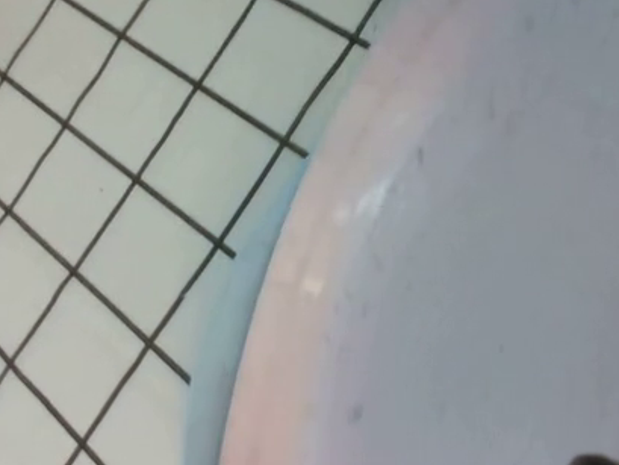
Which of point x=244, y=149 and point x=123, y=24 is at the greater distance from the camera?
point x=123, y=24
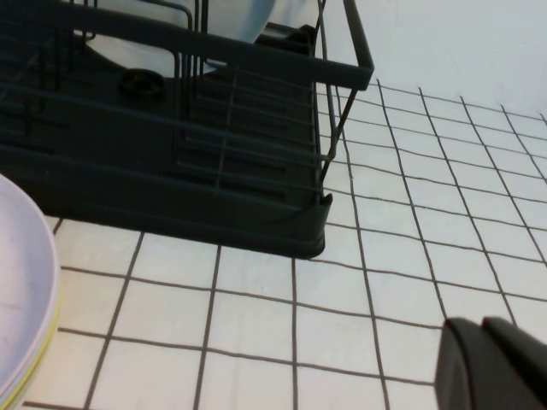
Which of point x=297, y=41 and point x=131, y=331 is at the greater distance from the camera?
point x=297, y=41
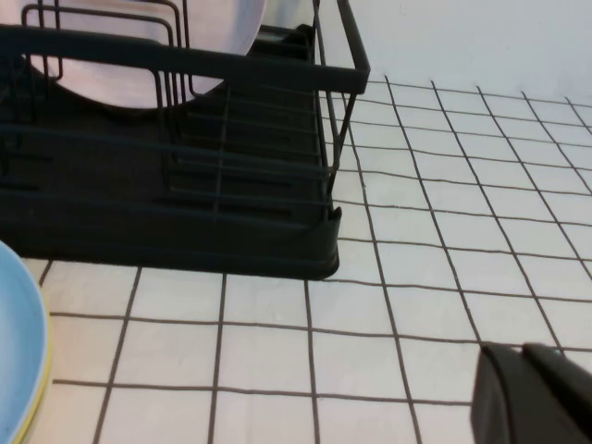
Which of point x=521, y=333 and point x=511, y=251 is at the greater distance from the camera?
point x=511, y=251
